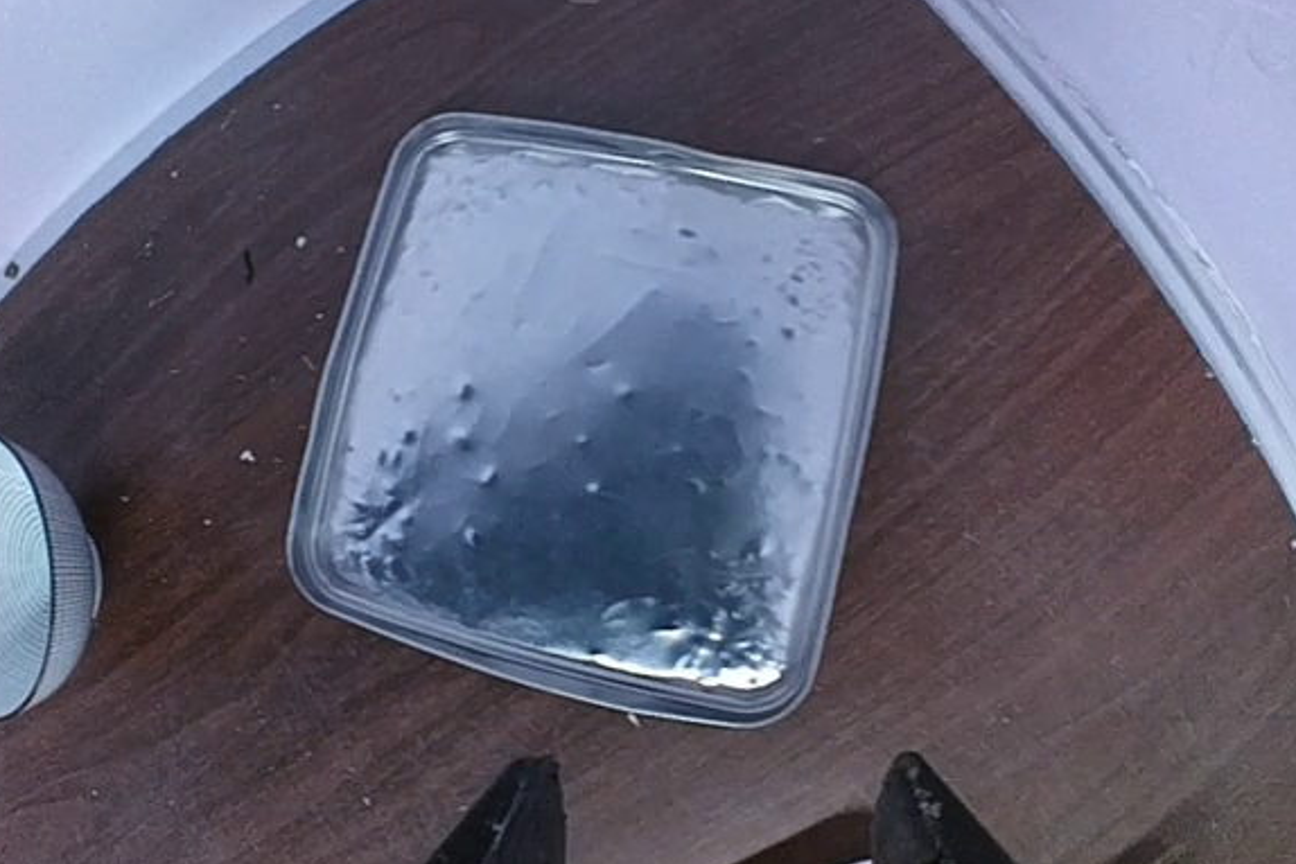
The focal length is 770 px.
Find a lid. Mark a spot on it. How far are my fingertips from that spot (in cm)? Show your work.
Where the fingertips would meet: at (714, 792), depth ≈ 9.2 cm
Lid: at (592, 411), depth ≈ 25.4 cm
Ahead = object depth − fingertip depth = 25.4 − 9.2 = 16.2 cm
Right of the fingertips ≈ -3.8 cm
Down from the fingertips ≈ -4.5 cm
Total distance = √(ahead² + right² + down²) = √(16.2² + (-3.8)² + (-4.5)²) = 17.2 cm
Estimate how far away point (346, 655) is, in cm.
24.2
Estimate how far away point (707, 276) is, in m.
0.261
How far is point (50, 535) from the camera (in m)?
0.194
